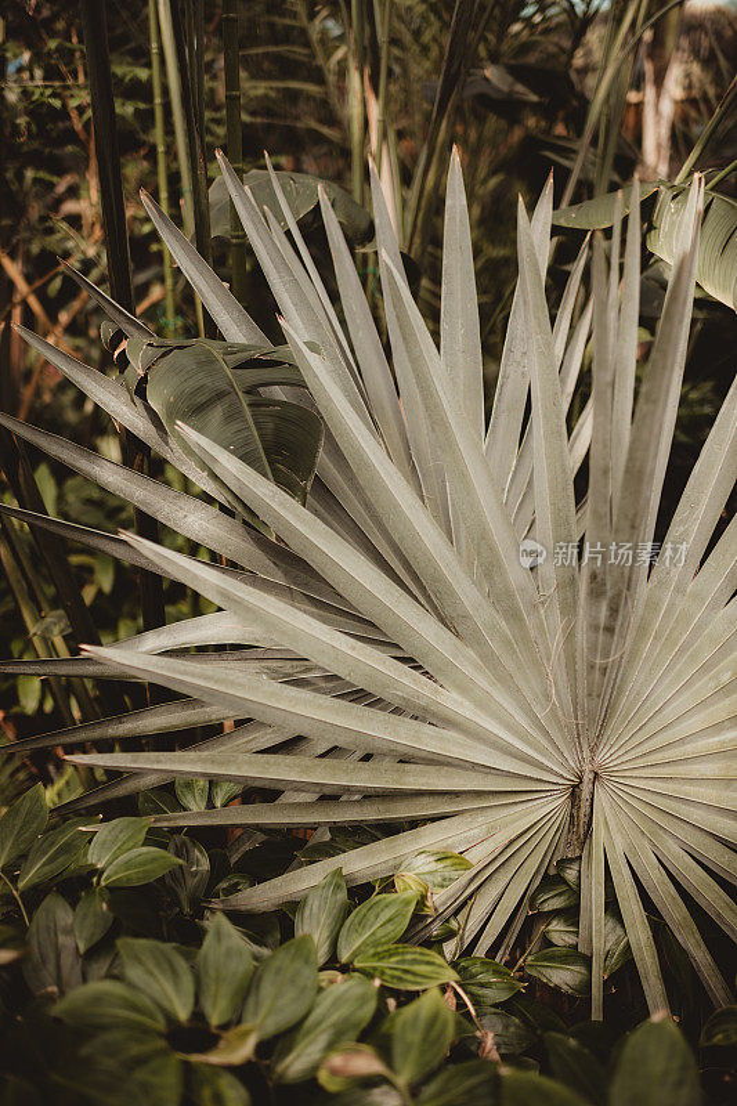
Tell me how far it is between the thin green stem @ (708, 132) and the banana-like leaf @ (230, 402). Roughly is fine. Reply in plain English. Going straight from the thin green stem @ (708, 132) to the banana-like leaf @ (230, 402) covers 110 cm.
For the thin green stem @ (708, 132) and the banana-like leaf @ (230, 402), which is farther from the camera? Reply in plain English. For the thin green stem @ (708, 132) versus the banana-like leaf @ (230, 402), the deeper object is the thin green stem.
